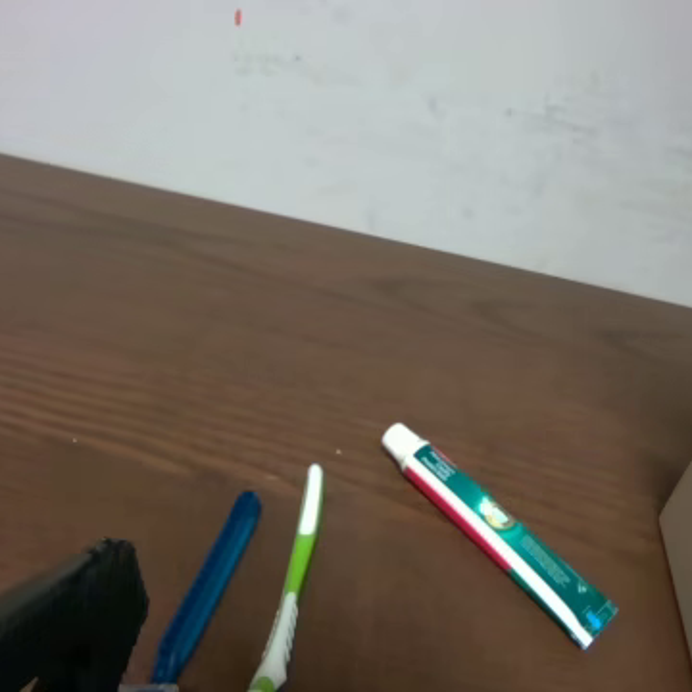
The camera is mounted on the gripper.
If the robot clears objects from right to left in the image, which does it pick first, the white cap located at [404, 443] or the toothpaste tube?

The toothpaste tube.

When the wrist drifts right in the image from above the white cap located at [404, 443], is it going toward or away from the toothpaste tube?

Toward.

